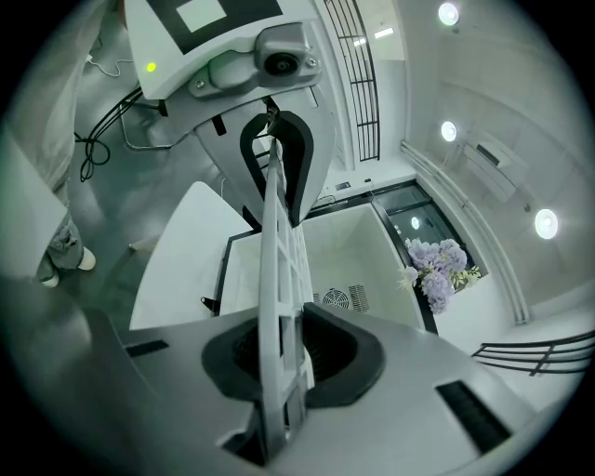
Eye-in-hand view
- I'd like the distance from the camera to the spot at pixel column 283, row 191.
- 111 millimetres
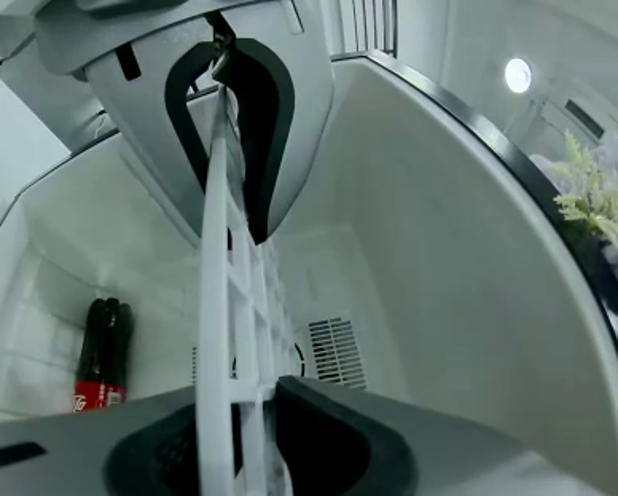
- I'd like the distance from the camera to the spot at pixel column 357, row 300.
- 278 millimetres
